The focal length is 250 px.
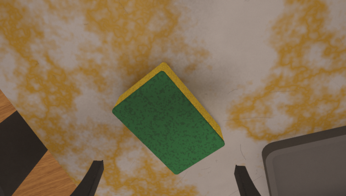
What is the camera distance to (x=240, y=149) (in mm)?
312

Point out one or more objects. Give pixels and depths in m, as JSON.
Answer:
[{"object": "sponge", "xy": [169, 119], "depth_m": 0.256}, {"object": "tray", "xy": [307, 164], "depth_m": 0.316}]

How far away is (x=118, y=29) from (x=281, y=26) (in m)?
0.165

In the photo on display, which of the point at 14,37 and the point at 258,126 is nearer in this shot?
the point at 14,37

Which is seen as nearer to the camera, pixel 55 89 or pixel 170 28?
pixel 170 28

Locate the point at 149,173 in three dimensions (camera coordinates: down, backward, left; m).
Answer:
(0.101, -0.332, 0.031)

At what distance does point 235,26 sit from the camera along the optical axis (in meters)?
0.251

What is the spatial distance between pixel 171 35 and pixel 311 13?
0.456ft

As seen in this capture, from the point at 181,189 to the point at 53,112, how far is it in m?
0.194

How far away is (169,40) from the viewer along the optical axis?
259 millimetres

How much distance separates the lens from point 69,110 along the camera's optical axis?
0.296 m

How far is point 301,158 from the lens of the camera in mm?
312

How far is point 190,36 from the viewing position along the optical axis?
0.842 ft

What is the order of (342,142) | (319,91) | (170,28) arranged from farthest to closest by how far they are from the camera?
(342,142)
(319,91)
(170,28)

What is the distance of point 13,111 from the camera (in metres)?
1.384

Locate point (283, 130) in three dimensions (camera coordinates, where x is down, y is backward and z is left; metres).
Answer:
(0.039, -0.300, -0.133)

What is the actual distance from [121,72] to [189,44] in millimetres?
81

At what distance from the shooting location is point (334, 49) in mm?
258
